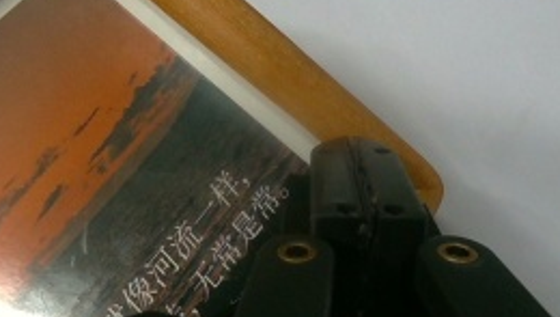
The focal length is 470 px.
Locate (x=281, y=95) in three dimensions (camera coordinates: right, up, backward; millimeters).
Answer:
(0, 15, -114)

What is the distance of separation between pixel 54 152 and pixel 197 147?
30 mm

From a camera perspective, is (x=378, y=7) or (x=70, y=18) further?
(x=378, y=7)

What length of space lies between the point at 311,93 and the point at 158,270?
0.173 ft

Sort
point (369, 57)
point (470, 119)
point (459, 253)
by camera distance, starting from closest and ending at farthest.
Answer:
point (459, 253)
point (470, 119)
point (369, 57)

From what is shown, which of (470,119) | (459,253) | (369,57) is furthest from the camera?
(369,57)

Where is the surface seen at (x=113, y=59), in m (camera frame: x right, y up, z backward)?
(-0.040, 0.024, -0.113)

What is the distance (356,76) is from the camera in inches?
6.35

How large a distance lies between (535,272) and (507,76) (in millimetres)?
64

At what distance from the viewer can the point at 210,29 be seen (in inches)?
4.39

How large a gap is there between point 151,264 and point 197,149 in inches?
1.07

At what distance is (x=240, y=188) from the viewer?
10.8cm

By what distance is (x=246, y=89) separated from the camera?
4.63 inches

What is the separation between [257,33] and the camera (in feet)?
0.36

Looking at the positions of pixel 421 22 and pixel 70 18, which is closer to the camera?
pixel 70 18

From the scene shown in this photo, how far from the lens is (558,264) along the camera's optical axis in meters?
0.12

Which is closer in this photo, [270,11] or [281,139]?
[281,139]

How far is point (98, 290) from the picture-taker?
0.326ft

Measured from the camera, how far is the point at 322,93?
11.2cm

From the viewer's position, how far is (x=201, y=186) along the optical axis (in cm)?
10.7

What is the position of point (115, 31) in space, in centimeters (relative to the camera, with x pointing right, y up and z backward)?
(-4.0, 3.1, -11.6)

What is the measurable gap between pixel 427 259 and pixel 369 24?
0.12m
